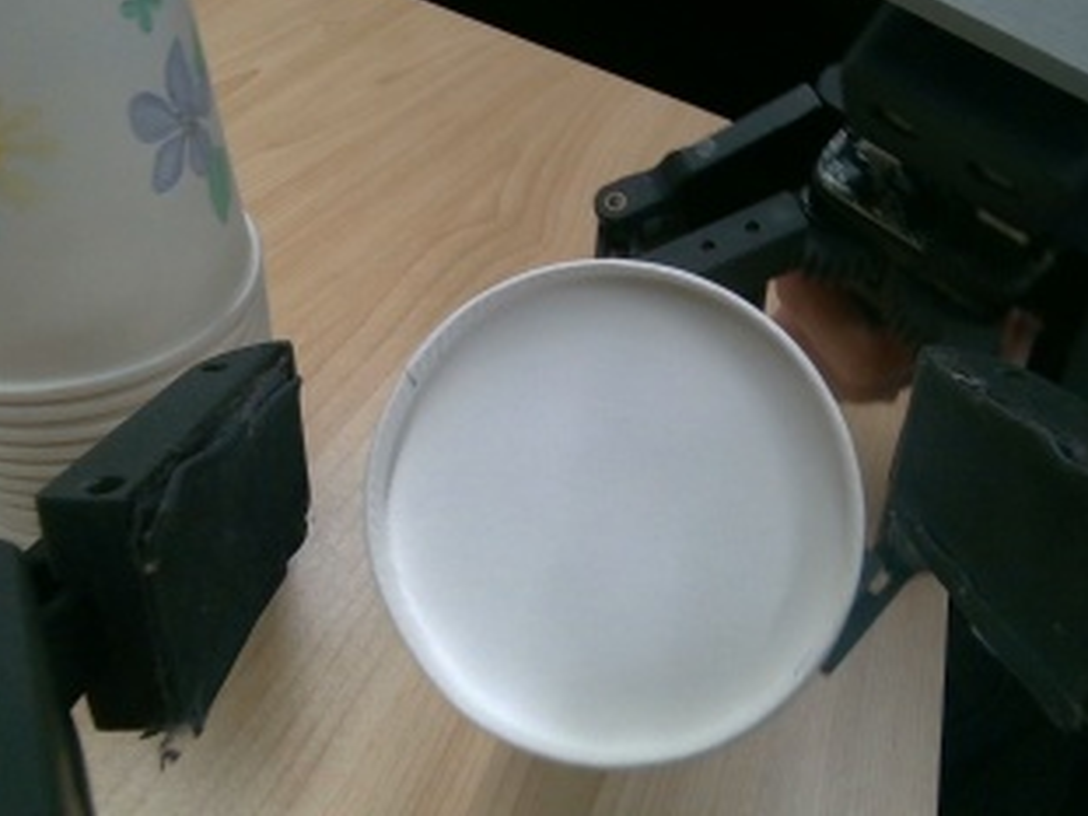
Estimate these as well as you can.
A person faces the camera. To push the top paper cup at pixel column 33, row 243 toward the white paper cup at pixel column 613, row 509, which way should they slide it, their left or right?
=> Left
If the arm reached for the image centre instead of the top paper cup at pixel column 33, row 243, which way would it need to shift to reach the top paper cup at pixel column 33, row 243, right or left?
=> Left
